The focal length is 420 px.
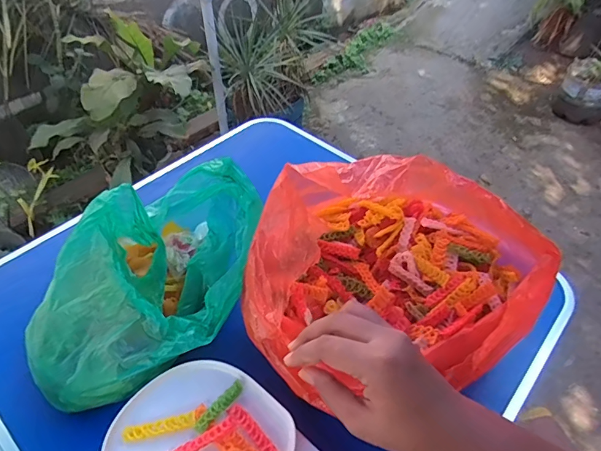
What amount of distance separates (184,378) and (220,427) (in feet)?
0.225

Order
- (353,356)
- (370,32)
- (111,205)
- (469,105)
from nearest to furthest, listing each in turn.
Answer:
(353,356) → (111,205) → (469,105) → (370,32)

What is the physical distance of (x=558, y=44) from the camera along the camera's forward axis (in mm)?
2217

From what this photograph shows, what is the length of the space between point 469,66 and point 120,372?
2498 mm

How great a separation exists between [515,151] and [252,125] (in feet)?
4.861

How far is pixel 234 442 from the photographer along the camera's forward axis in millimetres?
380

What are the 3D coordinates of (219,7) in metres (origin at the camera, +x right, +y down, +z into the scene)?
(-0.420, -1.137, 2.194)

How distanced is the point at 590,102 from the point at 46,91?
224.4 centimetres

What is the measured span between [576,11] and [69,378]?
8.227 feet

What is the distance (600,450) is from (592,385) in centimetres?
16.3

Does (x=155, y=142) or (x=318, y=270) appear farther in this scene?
(x=155, y=142)

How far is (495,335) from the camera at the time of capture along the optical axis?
37.5cm

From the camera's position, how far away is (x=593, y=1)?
87.98 inches

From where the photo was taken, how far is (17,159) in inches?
57.94

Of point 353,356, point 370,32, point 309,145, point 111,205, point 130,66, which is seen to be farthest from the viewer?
point 370,32

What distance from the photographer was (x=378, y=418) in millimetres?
285

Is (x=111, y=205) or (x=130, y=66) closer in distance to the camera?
(x=111, y=205)

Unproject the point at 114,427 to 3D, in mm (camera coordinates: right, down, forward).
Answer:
(-169, 183, 383)

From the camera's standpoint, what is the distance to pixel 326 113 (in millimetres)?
2115

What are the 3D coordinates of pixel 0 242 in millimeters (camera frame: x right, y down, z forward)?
(-894, 50, 1258)

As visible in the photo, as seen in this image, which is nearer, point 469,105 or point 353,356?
point 353,356

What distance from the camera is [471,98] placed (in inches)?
84.81

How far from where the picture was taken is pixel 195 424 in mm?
386
